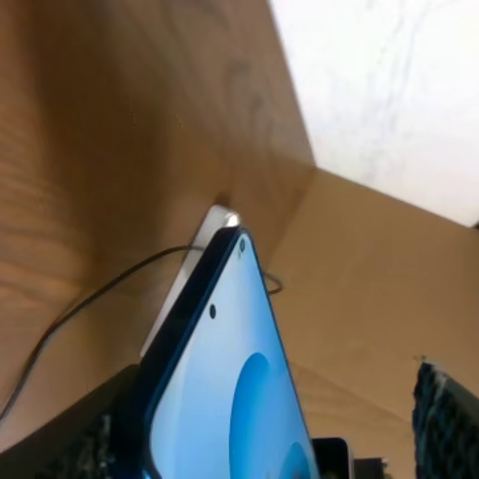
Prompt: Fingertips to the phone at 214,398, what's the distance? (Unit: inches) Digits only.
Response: 0.7

